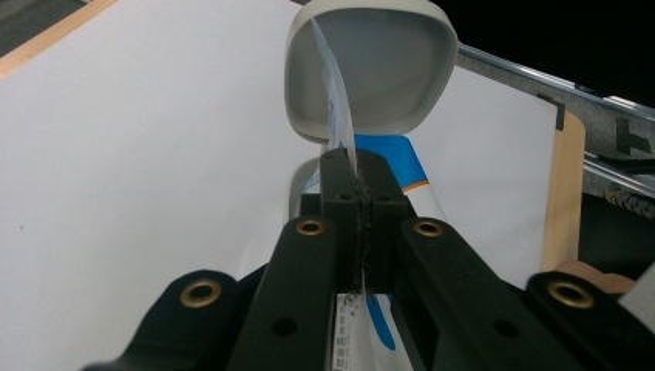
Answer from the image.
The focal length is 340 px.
The distance between the lens and the spot at (x=356, y=206) is 86 millimeters.
From the lens, the spot at (x=467, y=62) is about 1317 millimeters away.
A string stretched from the spot at (x=142, y=166) to the spot at (x=356, y=206) would measure 254 millimeters.
Between the spot at (x=142, y=166) and the spot at (x=366, y=88), the one that lies farther from the camera is the spot at (x=142, y=166).
